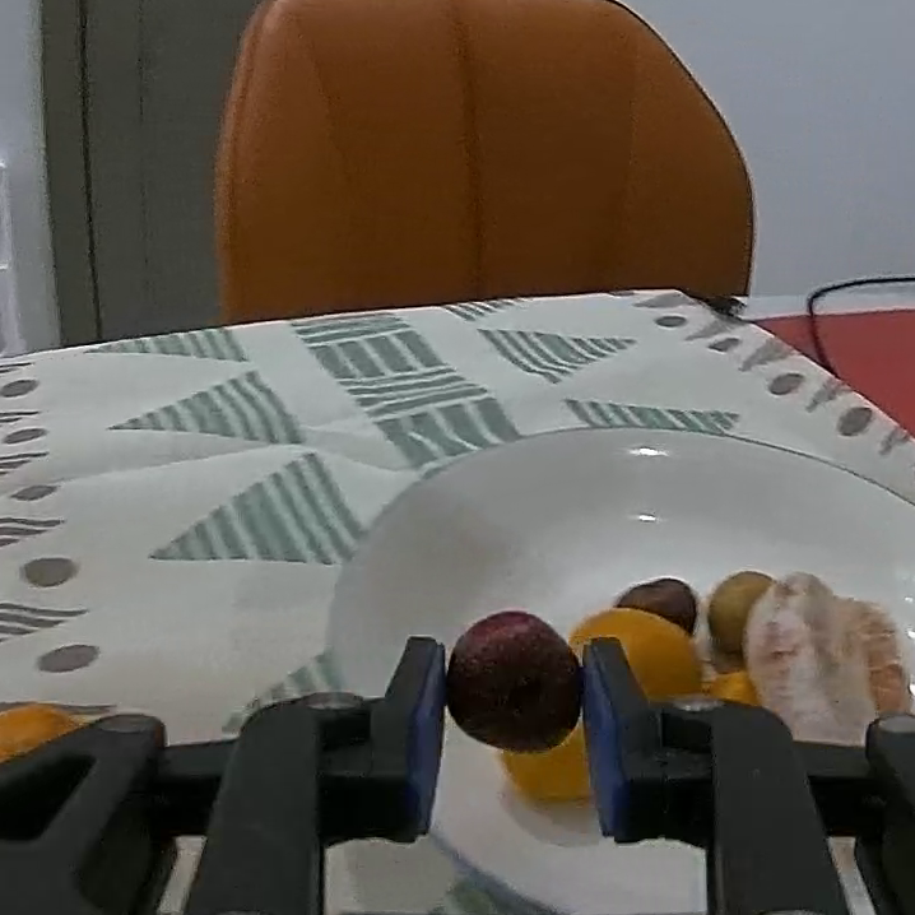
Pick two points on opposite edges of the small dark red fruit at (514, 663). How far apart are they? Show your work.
Real size ≈ 2.1 cm
Edges: (514, 611), (514, 751)
Size in the image = 751 - 611 = 140 px
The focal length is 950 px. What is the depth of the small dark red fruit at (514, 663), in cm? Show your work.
Distance = focal length · real size / size in the image = 950 · 2.1 / 140 = 14.2 cm
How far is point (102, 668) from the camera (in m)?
0.248
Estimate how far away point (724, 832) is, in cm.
7.5
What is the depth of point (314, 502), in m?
0.330
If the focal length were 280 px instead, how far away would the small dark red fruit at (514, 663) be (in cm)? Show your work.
Distance = focal length · real size / size in the image = 280 · 2.1 / 140 = 4.2 cm
